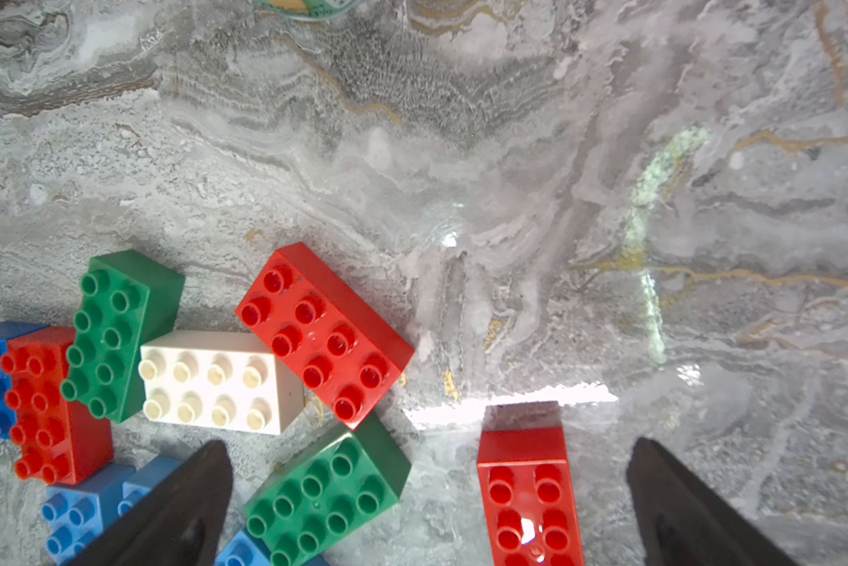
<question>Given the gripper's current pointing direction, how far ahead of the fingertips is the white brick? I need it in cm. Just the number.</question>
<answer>5.9</answer>
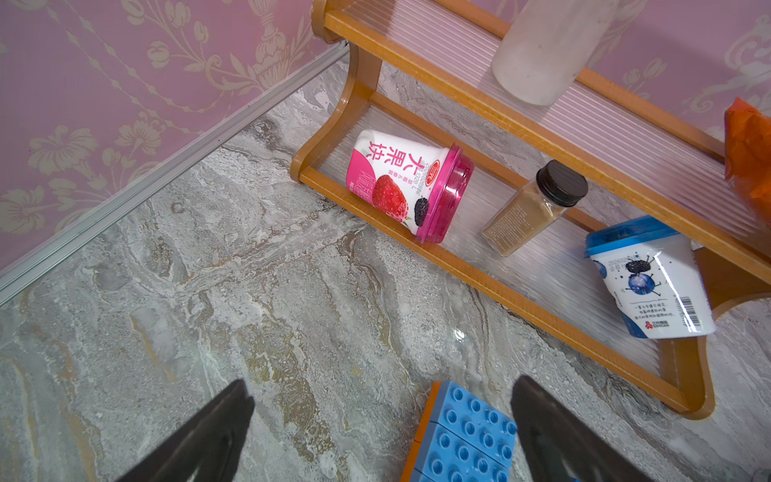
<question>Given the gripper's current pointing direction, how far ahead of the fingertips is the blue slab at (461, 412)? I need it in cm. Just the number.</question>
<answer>7.0</answer>
